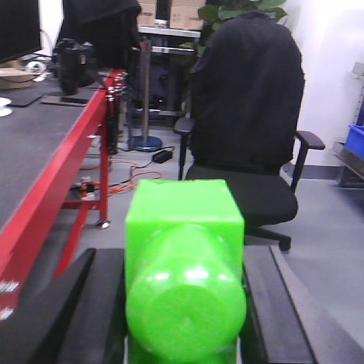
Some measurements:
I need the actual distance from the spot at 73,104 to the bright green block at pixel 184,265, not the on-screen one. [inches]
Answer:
54.2 in.
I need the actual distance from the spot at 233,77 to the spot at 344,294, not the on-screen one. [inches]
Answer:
44.1 in.
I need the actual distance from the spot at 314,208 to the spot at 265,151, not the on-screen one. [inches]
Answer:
29.6 in.
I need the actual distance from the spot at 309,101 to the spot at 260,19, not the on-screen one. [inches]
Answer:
35.7 in.
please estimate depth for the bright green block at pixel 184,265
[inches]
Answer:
3.3 in.
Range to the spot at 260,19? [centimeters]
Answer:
180.1 cm.
